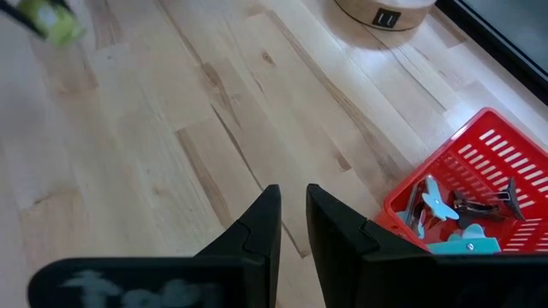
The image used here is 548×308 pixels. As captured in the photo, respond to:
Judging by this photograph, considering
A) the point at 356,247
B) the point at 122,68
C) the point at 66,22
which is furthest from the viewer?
the point at 122,68

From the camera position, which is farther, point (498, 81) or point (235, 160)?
point (498, 81)

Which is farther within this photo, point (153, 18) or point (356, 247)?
point (153, 18)

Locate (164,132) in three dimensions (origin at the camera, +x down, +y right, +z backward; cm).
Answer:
(-2.0, -10.1, -25.9)

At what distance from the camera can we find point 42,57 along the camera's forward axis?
0.914 feet

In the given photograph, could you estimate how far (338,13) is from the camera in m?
0.361

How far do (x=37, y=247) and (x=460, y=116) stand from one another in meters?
0.415

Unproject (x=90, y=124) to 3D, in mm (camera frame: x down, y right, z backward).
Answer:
(-26, -167, -254)

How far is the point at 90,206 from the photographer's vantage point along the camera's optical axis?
8.80 inches

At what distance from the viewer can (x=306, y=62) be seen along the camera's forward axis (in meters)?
0.318

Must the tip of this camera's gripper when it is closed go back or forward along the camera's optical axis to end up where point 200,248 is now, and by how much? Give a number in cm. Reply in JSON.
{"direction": "forward", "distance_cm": 11.1}

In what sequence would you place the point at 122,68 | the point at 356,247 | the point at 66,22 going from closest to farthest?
the point at 356,247 → the point at 66,22 → the point at 122,68

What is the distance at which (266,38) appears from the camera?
12.88 inches

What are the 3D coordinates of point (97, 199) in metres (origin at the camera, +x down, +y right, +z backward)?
(0.038, -0.143, -0.226)

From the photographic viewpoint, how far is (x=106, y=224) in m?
0.219

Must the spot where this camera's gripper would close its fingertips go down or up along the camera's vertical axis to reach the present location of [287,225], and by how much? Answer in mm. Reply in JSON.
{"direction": "down", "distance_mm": 42}

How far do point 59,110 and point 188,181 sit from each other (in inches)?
5.54

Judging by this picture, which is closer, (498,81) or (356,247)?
(356,247)

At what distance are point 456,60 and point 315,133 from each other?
226 mm

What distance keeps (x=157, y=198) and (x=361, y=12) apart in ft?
1.044

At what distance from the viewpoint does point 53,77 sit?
0.270 metres

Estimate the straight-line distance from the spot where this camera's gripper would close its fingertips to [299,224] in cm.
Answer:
13.5

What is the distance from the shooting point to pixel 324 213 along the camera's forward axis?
83mm

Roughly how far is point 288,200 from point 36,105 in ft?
0.809

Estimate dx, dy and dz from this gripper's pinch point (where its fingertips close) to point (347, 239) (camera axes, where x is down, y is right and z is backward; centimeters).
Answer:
(0.2, 0.7, 4.2)

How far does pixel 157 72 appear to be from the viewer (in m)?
0.287

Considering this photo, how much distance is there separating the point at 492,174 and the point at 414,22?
0.690 feet
